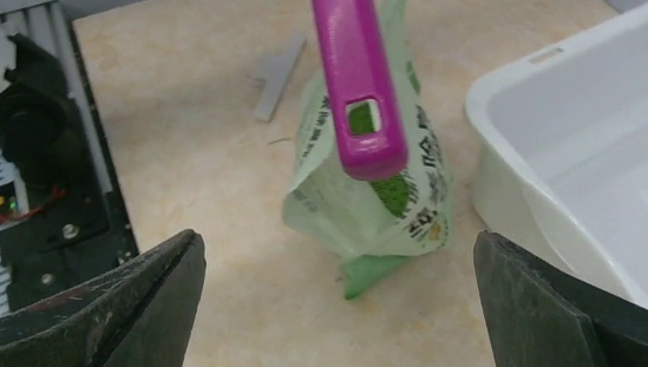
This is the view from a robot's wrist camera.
From the surface at (243, 156) to the surface at (351, 283) it is 20 cm.
Between the surface at (188, 11) and the surface at (351, 283), the nearer to the camera turns out to be the surface at (351, 283).
The z-distance from the camera to the surface at (406, 332) is 46 cm.
Looking through the camera, the surface at (137, 204) is about 55 cm away.
In camera coordinates, the surface at (72, 44) has a depth of 70 cm.
